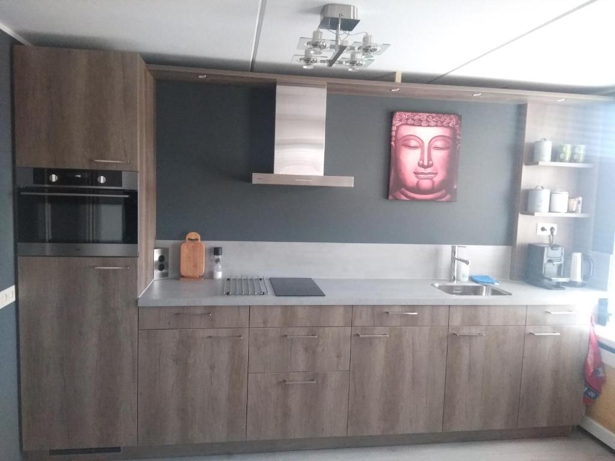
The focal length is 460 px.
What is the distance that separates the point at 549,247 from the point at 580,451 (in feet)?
4.41

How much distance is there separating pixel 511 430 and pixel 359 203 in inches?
72.3

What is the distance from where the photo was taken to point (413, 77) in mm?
3104

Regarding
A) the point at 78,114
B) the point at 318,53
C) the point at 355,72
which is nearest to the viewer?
the point at 318,53

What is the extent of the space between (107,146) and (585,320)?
312cm

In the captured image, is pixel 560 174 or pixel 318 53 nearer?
pixel 318 53

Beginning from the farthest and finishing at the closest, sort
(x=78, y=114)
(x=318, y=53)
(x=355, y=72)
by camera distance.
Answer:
(x=355, y=72) → (x=78, y=114) → (x=318, y=53)

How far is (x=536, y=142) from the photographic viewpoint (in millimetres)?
3334

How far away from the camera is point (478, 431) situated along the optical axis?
3014 mm

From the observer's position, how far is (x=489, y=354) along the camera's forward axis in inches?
114

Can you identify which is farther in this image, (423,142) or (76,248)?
(423,142)

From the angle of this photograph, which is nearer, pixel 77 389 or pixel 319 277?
pixel 77 389

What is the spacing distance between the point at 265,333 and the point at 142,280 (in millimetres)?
783

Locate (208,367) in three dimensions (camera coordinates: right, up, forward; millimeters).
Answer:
(-574, -790, 2646)

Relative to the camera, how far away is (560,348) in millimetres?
2969

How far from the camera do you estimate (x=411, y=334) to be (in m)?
2.80

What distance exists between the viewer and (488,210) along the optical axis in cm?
346

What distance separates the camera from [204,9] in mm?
2006

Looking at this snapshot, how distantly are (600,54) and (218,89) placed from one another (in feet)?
7.42

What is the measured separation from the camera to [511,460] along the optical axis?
111 inches

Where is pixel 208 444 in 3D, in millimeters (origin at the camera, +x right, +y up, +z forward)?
(-599, -1291, 2762)

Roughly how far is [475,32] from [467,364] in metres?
1.93

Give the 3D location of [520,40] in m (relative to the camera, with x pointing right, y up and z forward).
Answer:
(1.05, 0.94, 2.25)
